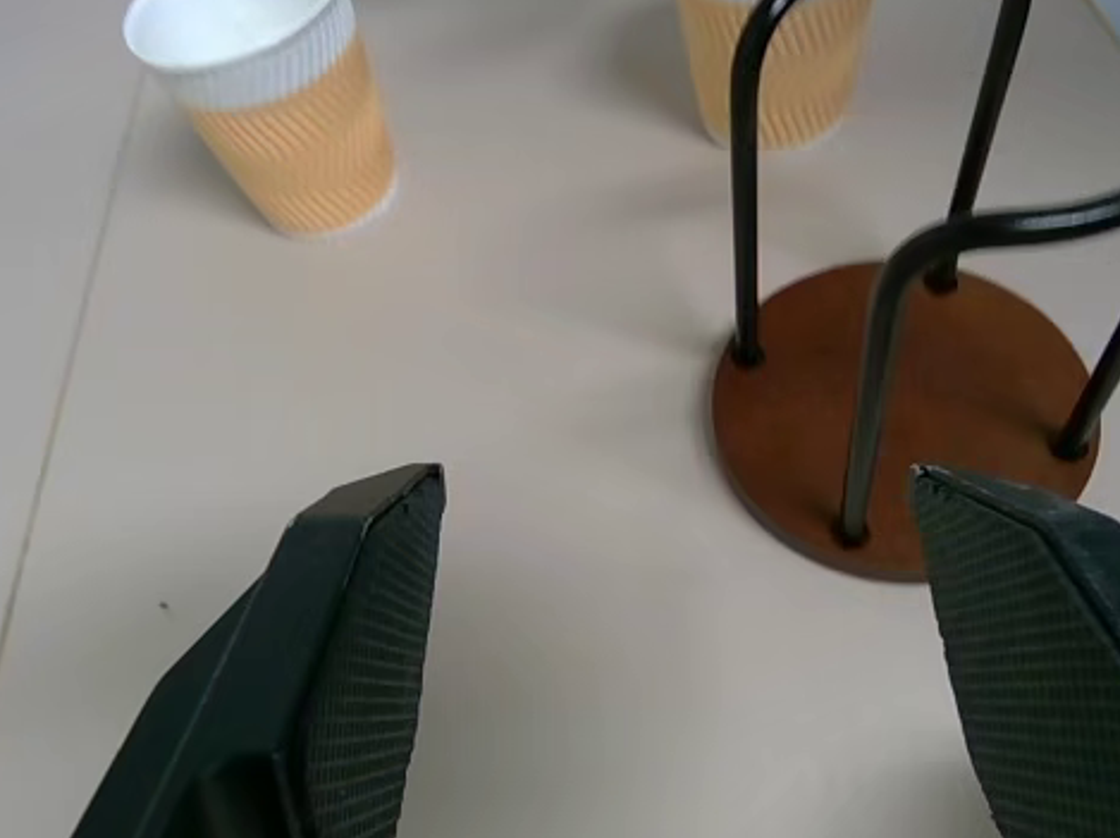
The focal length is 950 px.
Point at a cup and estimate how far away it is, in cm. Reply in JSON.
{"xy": [244, 25], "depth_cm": 33.8}
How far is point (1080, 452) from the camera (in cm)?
24.4
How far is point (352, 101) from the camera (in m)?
0.313
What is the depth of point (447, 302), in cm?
32.2
